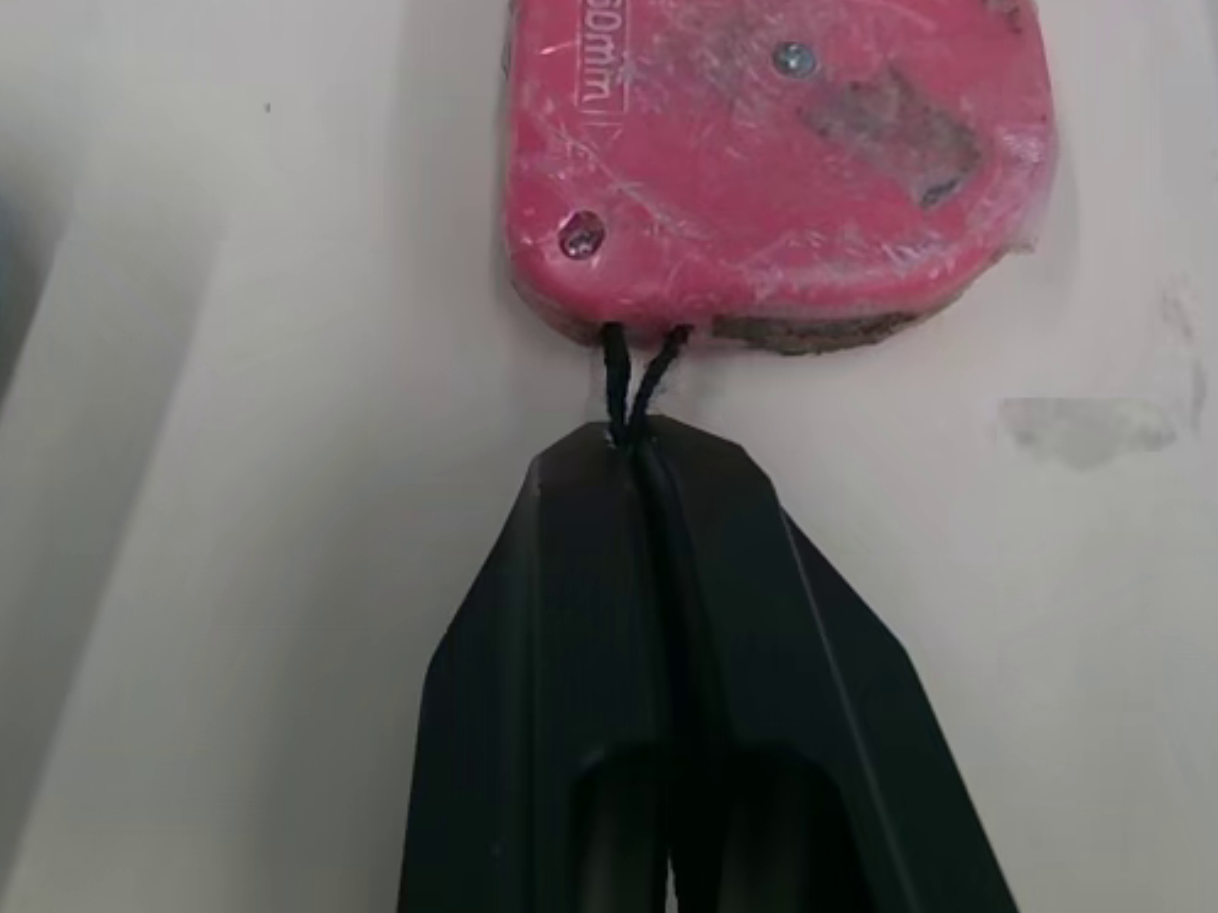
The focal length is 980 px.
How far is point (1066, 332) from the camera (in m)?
0.111
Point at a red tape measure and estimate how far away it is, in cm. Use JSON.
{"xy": [772, 92], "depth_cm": 10.6}
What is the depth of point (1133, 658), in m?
0.097
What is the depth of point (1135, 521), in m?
0.103
